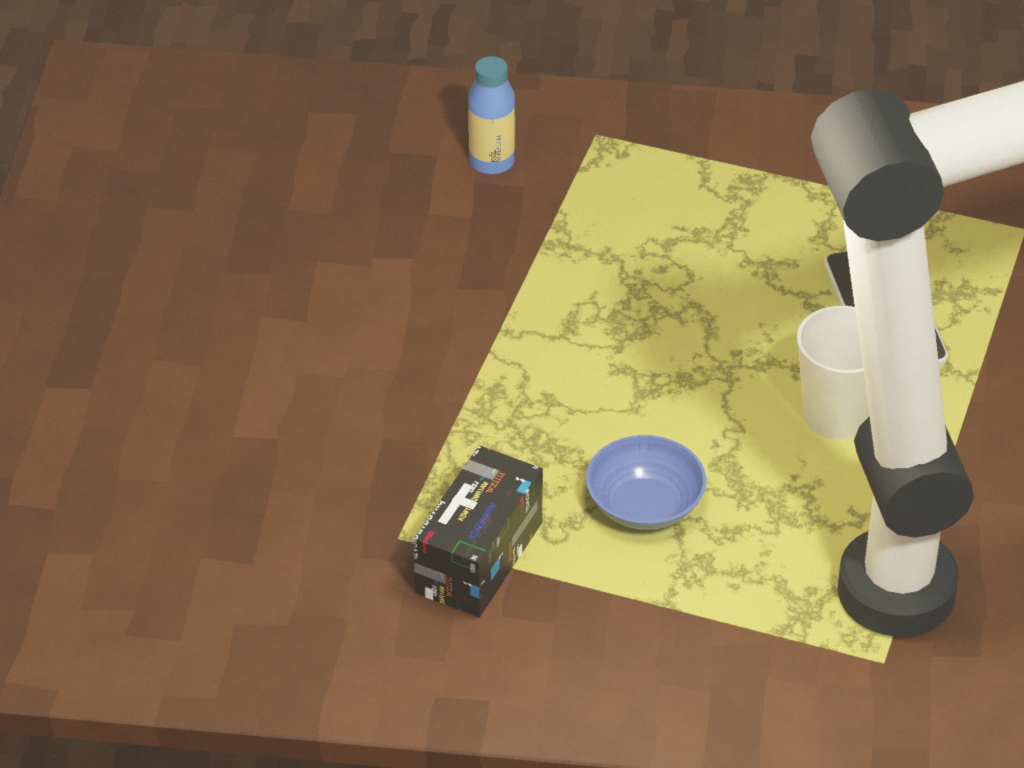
**Question:** How far away from the viewer does the bowl at (646, 481) sit?
A: 2.61 metres B: 1.76 metres C: 3.86 metres
**Answer:** A

**Question:** How far away does the bottle at (491, 118) sit from the point where this was shot?
A: 2.85 metres B: 4.44 metres
**Answer:** A

**Question:** Note to self: check how much farther the box at (478, 531) is from the camera than the surface at (875, 121).
A: 0.72 metres B: 0.33 metres
**Answer:** B

**Question:** How far is it from the cup at (832, 373) over to the surface at (921, 532)?
A: 0.39 metres B: 0.68 metres C: 0.22 metres
**Answer:** C

**Question:** Compare the surface at (849, 153) with the cup at (832, 373): which one is closer to the camera?
A: the surface at (849, 153) B: the cup at (832, 373)
**Answer:** A

**Question:** depth from camera for the surface at (899, 123)
A: 2.15 metres B: 4.00 metres
**Answer:** A

**Question:** Find the distance between the surface at (483, 473) and the camera.
A: 4.11 metres B: 2.53 metres
**Answer:** B

**Question:** What depth would a depth sensor at the camera report for the surface at (503, 156)?
A: 2.89 metres B: 0.38 metres C: 0.75 metres D: 1.47 metres
**Answer:** A

